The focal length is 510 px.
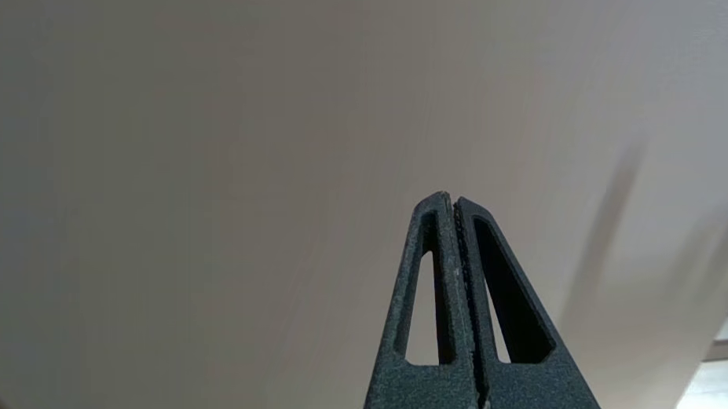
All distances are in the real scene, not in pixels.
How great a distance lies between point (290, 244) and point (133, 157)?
16.1 cm

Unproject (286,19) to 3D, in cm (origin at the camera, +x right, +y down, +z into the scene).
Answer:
(-5.7, -13.7, 39.3)

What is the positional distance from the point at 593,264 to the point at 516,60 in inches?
11.13

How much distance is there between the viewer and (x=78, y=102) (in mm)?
424

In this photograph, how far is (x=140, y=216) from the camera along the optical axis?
492 mm

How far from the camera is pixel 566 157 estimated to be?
482 millimetres

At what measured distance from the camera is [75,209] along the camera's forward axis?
485 millimetres

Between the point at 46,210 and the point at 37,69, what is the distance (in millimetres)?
137

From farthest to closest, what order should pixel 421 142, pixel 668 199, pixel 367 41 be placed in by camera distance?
pixel 668 199
pixel 421 142
pixel 367 41

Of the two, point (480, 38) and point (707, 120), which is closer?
point (480, 38)

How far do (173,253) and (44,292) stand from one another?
146 mm

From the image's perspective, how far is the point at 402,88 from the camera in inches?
16.94

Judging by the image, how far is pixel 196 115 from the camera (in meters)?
0.435

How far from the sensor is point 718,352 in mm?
891

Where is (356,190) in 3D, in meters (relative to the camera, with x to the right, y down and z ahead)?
(-0.006, -0.013, 0.488)

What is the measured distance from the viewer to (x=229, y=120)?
17.31 inches

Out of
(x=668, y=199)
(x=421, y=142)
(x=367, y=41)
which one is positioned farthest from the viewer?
(x=668, y=199)

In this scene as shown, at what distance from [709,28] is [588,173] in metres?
0.158

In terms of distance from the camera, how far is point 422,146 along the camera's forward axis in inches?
18.28

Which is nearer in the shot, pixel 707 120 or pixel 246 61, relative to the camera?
pixel 246 61

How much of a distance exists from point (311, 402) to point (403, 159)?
0.398 meters

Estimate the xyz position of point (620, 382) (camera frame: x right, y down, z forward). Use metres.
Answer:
(0.392, 0.273, 0.740)

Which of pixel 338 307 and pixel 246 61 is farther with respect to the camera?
pixel 338 307
